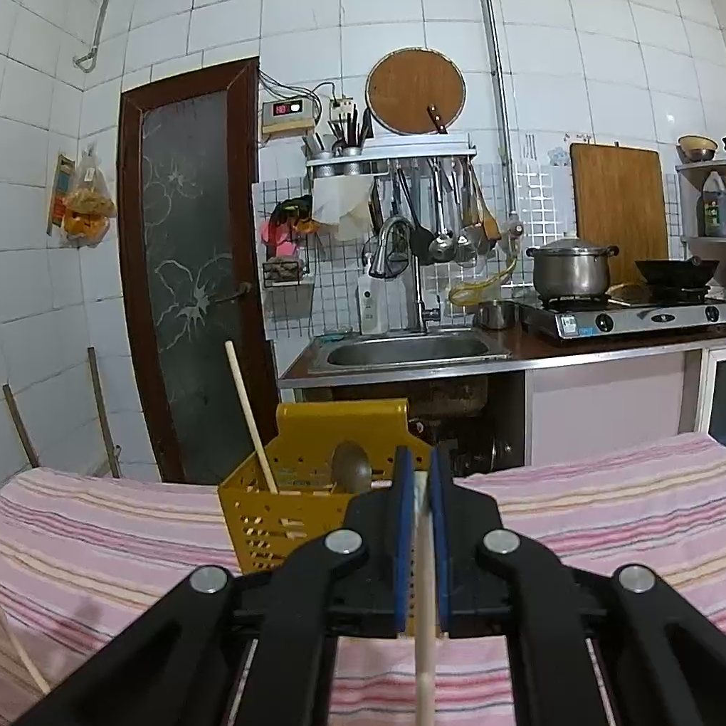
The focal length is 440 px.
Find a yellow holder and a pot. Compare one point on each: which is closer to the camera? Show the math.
Yellow holder: at (268, 525), depth ≈ 26.7 cm
Pot: at (569, 267), depth ≈ 121.1 cm
Comparison: 26.7 < 121.1
Closer to the camera: yellow holder
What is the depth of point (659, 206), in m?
1.57
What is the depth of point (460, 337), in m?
1.38
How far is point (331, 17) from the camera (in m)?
1.36
